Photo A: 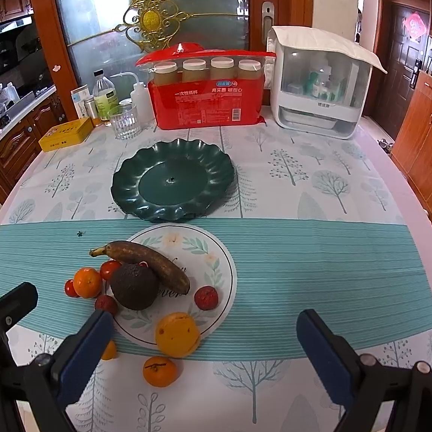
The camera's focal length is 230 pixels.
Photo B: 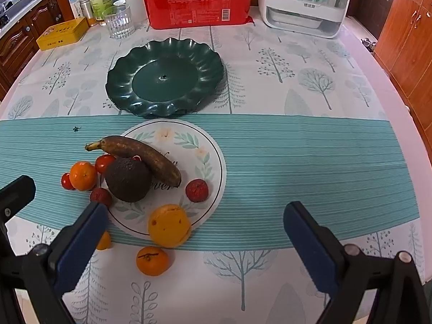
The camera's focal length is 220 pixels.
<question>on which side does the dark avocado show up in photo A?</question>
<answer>left</answer>
